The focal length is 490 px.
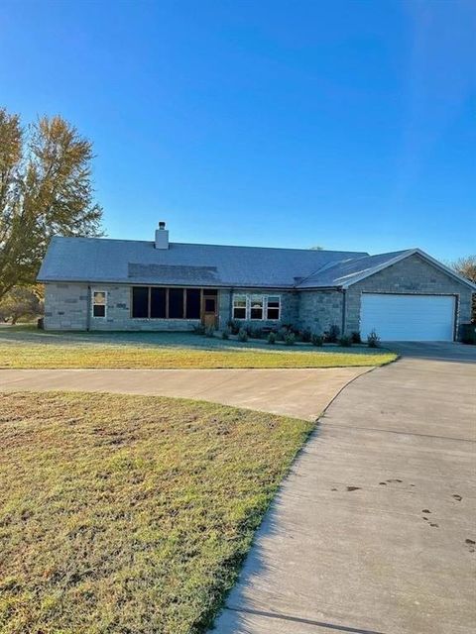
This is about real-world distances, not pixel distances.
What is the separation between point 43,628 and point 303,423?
14.7 ft

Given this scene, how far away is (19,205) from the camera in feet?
111

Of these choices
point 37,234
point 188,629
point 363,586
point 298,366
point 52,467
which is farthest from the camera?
point 37,234

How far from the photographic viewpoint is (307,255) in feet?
97.3

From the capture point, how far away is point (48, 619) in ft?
8.32

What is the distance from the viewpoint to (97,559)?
10.2ft

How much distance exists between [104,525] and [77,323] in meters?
20.8

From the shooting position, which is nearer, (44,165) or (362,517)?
(362,517)

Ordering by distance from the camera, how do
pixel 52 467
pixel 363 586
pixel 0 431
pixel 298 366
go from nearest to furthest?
1. pixel 363 586
2. pixel 52 467
3. pixel 0 431
4. pixel 298 366

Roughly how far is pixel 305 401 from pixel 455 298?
55.8 feet

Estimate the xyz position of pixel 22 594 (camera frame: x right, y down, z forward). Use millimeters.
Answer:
(-1200, 1547, 2732)

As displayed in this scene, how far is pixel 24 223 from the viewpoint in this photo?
33.4 m

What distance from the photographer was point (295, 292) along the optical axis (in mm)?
25516

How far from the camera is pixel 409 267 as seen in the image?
850 inches

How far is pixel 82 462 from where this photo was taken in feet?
15.9

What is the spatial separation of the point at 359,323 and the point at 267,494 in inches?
692

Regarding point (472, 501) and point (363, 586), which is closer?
point (363, 586)

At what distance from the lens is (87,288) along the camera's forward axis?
2323 cm

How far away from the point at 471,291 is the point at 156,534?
2214 centimetres

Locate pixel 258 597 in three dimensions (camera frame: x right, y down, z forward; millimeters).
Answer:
(117, 1617, 2826)

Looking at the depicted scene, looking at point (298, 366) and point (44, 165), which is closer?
point (298, 366)

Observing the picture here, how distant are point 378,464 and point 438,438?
4.74ft

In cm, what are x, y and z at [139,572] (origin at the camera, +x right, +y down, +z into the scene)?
(-60, 155, 297)
